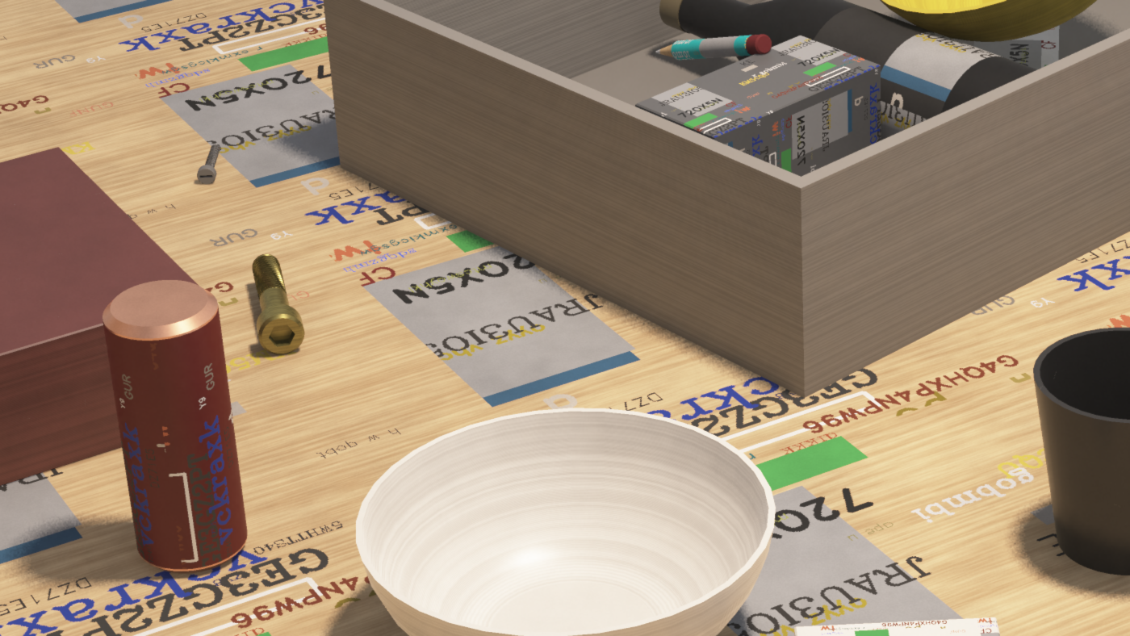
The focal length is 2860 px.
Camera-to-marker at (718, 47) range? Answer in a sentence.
I'd estimate 169 centimetres.

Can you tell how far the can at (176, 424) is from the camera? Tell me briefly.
131 centimetres.

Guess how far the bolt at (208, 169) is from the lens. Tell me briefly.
172 centimetres or so.

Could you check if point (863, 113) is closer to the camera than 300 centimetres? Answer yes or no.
yes

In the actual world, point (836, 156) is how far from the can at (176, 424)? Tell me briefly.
About 49 centimetres apart.

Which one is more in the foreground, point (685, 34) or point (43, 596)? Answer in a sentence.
Point (43, 596) sits closer.

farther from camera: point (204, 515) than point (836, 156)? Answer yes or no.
no

